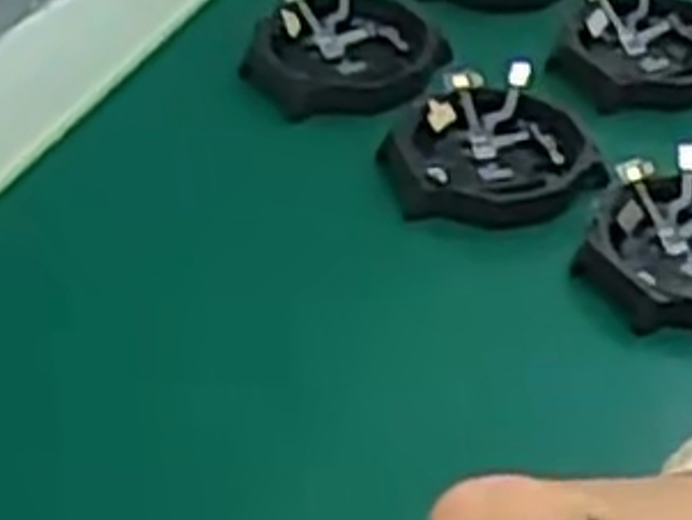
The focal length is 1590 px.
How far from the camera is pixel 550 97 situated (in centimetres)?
43.0

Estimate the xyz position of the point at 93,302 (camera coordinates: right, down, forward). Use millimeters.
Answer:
(-60, 10, 385)

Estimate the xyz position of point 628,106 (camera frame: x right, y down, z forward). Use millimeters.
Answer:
(79, -42, 437)

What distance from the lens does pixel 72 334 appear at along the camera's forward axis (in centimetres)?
37.8

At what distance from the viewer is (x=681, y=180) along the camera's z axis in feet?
1.301

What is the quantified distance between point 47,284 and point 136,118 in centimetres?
6.2

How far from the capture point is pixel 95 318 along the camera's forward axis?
383mm

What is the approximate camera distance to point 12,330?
374mm

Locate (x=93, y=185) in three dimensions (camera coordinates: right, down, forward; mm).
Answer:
(-64, -19, 405)

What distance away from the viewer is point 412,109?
42.6cm

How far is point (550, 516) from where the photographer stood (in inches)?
9.30

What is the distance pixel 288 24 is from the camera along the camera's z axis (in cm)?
44.6

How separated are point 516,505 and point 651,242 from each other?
0.166 meters

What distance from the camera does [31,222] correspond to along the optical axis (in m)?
0.393
